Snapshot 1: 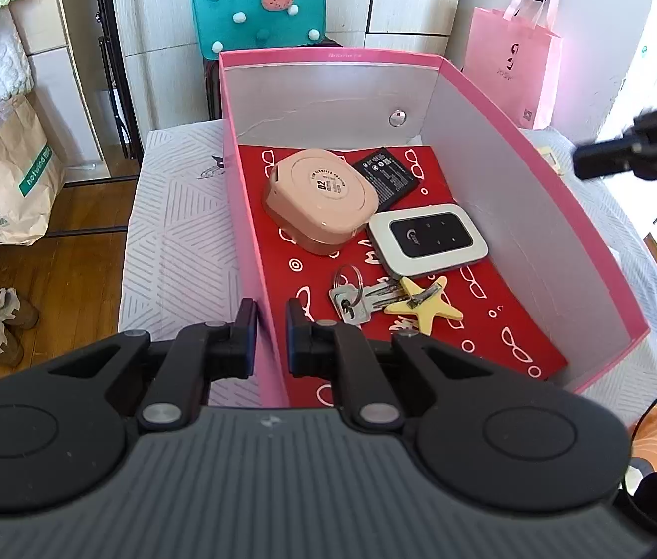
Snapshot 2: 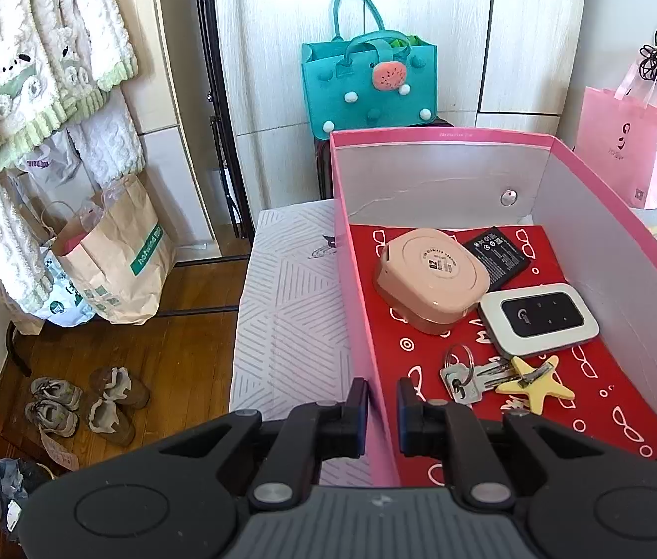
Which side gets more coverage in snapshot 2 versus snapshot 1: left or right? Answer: left
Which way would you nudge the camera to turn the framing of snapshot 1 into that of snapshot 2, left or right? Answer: left
